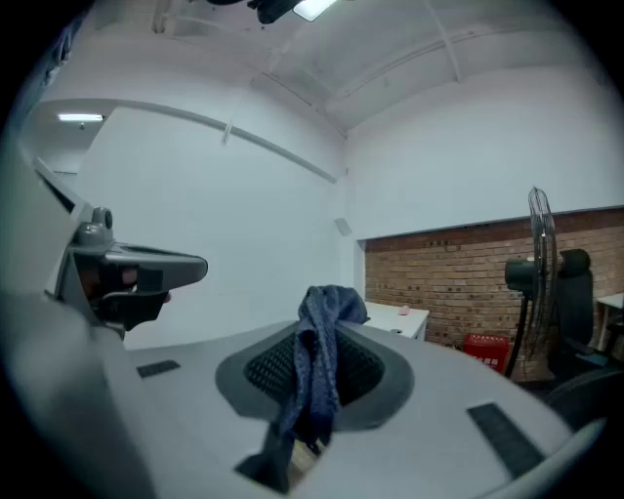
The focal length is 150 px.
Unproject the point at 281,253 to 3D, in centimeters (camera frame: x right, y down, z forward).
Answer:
(-25.0, 3.2, 120.1)

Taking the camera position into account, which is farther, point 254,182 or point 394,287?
point 394,287

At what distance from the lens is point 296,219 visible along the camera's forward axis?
1325mm

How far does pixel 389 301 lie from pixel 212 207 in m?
1.780

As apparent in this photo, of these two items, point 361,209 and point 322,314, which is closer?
point 322,314

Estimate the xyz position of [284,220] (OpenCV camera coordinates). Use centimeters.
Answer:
(-23.7, -25.3, 124.8)

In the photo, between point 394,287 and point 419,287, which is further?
point 394,287

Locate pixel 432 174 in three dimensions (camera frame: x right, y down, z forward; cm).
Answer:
(107.8, -68.2, 101.0)

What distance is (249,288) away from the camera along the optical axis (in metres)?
1.009

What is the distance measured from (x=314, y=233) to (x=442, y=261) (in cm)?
122.7

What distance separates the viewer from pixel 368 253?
1.655 meters

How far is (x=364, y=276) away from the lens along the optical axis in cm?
165.8

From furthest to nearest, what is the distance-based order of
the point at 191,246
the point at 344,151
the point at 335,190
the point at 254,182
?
the point at 344,151 → the point at 335,190 → the point at 254,182 → the point at 191,246

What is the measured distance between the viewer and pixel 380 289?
1.488 meters

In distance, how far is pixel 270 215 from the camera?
1170 mm

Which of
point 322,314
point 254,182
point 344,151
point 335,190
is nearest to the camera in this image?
point 322,314

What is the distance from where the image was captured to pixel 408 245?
130.2 cm

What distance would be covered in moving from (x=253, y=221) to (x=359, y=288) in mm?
1303

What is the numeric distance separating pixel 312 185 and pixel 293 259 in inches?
32.50

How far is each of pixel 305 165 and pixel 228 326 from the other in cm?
160.6

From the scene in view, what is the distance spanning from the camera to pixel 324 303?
103 millimetres

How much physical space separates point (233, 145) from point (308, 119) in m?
1.056

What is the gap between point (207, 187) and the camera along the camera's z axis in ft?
2.845
